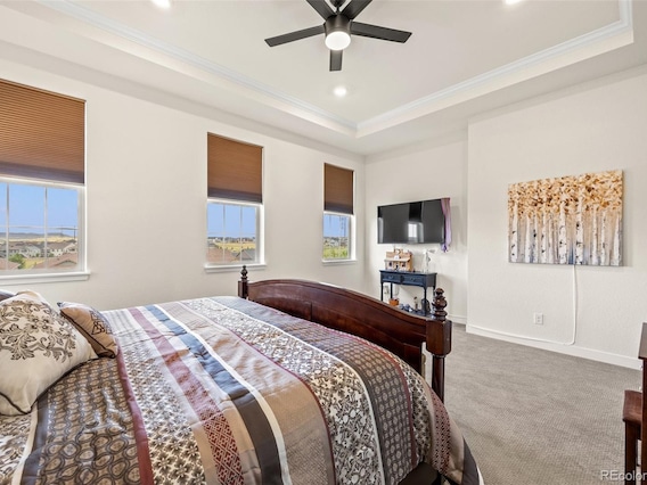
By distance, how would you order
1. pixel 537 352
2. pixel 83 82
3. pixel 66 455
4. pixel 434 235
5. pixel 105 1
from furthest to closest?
pixel 434 235, pixel 537 352, pixel 83 82, pixel 105 1, pixel 66 455

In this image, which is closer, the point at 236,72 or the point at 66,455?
the point at 66,455

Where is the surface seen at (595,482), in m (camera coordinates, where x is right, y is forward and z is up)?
(1.37, 1.59, -1.21)

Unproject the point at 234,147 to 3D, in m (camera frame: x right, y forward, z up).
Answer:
(-1.19, 3.89, 1.25)

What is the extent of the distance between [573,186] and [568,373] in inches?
76.4

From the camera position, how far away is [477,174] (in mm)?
4126

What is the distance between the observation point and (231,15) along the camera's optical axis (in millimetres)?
2421

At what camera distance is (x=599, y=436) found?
194 cm

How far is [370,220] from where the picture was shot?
5.72 m

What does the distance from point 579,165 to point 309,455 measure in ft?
13.2

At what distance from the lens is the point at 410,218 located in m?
4.95

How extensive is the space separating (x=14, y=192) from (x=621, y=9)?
5255 millimetres

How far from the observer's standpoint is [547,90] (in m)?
3.47

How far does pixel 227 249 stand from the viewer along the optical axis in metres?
3.87

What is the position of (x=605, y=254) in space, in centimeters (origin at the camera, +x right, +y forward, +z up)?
(286, 320, -12)

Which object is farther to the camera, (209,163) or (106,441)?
(209,163)

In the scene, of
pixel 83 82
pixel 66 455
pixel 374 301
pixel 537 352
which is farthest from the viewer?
pixel 537 352

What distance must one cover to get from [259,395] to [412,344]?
2.82 ft

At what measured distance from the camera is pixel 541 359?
10.6 ft

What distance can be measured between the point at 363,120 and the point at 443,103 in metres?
1.17

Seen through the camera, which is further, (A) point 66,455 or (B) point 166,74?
(B) point 166,74

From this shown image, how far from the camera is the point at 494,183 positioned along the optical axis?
13.0 ft

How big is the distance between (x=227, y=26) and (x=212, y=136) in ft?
4.56
